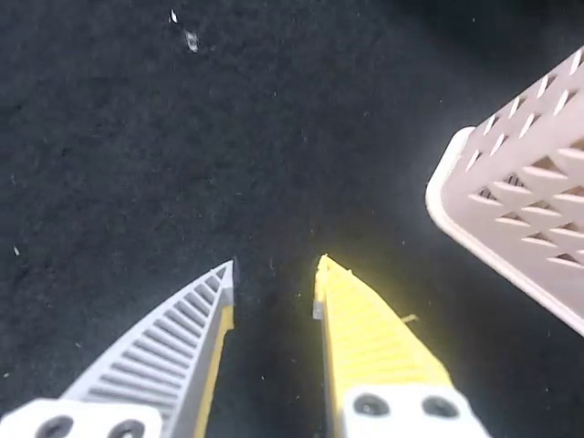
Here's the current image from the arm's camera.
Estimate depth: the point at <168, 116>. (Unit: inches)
approximately 7.5 in
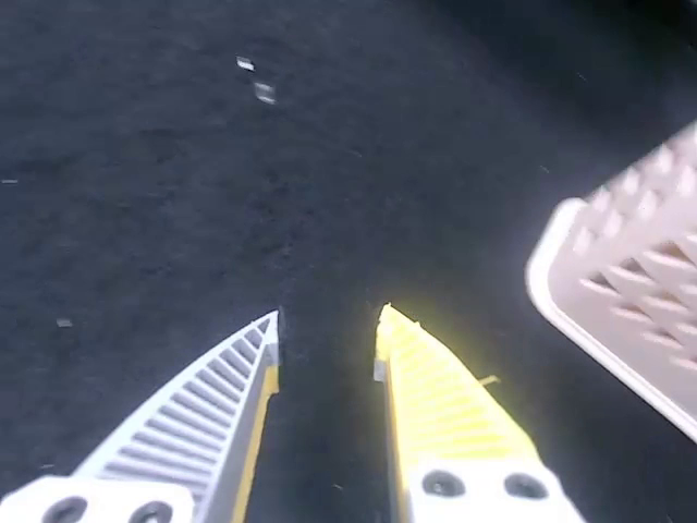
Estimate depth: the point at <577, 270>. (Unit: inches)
approximately 8.2 in
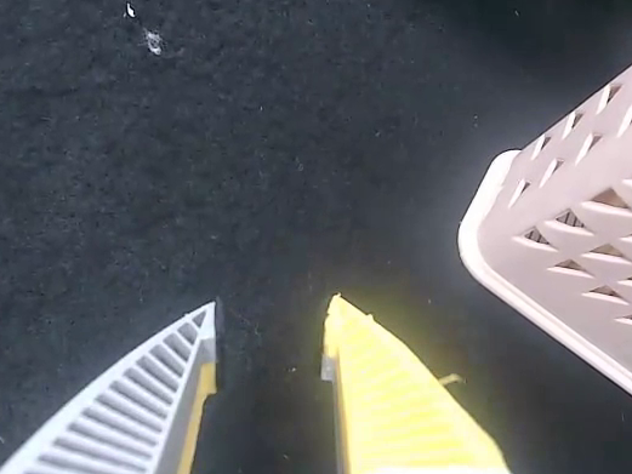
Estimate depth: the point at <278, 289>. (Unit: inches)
approximately 7.6 in
